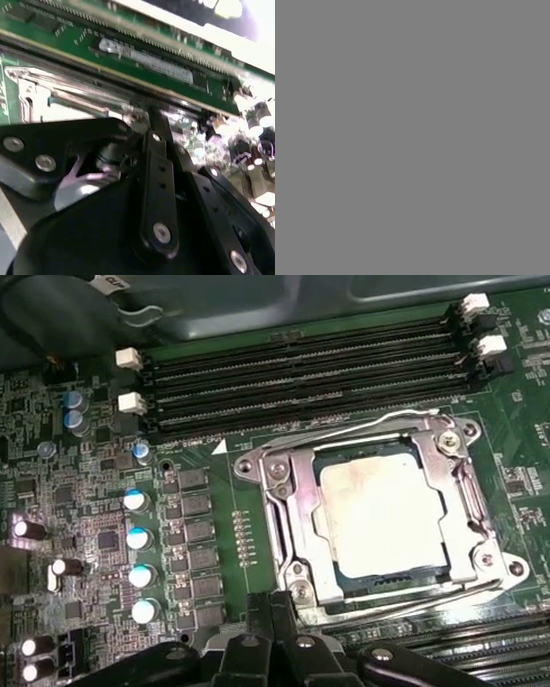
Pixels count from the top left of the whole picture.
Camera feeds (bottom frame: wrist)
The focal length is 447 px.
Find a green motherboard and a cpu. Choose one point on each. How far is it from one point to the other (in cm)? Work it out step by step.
Green motherboard: at (86, 498), depth ≈ 18.2 cm
Cpu: at (382, 516), depth ≈ 16.7 cm
Gap across the image ≈ 11.7 cm
Depth gap = 18.2 - 16.7 = 1.5 cm
Total distance = sqrt(gap across the image^2 + depth gap^2) = sqrt(11.7^2 + 1.5^2) = 11.8 cm
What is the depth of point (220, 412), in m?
0.19
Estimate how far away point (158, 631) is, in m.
0.17
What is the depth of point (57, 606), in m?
0.17
